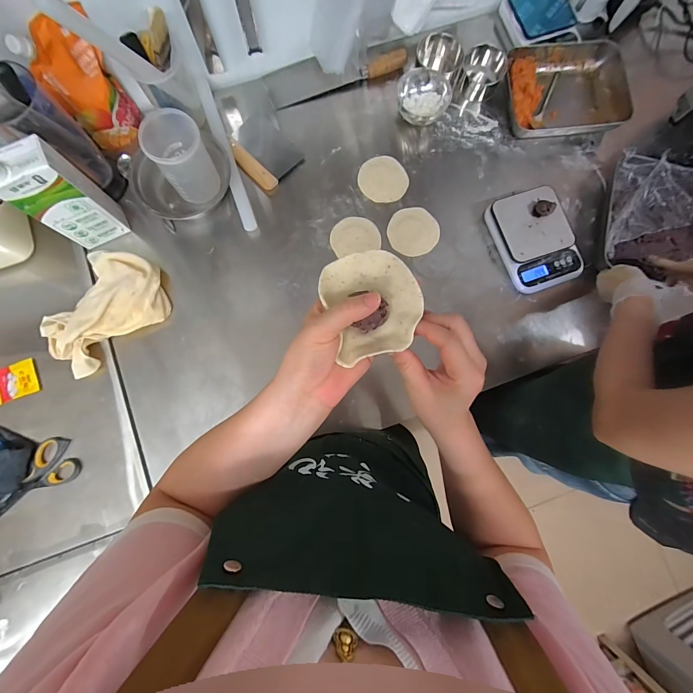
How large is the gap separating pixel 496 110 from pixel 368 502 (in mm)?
834

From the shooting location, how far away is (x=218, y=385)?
0.655 metres

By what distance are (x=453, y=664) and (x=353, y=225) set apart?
65.7cm

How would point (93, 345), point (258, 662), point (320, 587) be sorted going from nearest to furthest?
point (258, 662) → point (320, 587) → point (93, 345)

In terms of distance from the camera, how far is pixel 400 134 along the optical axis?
750 mm

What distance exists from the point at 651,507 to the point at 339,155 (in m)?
0.826

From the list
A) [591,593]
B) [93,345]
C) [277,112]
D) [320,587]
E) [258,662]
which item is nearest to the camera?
[258,662]

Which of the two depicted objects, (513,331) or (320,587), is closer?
(320,587)

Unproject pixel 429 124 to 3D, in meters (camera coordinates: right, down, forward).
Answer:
(0.175, -0.470, 0.697)

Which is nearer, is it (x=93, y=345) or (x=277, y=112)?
(x=93, y=345)

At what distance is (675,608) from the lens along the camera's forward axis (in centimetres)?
135.3

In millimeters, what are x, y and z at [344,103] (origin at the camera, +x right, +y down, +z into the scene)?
(-4, -559, 755)

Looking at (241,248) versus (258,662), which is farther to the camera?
(241,248)

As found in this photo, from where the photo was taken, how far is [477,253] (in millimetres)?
688

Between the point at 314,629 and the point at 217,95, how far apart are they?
94.3 cm

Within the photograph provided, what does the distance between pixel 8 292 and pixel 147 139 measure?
0.412 meters

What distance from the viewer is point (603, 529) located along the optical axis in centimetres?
143.8

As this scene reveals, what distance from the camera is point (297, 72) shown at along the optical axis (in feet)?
2.364

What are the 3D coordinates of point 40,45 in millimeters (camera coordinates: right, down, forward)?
(-467, -460, 502)

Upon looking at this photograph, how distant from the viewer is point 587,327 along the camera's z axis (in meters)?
0.675

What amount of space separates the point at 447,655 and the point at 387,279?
10.54 inches

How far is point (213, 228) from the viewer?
0.714m

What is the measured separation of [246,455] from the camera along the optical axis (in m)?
0.303
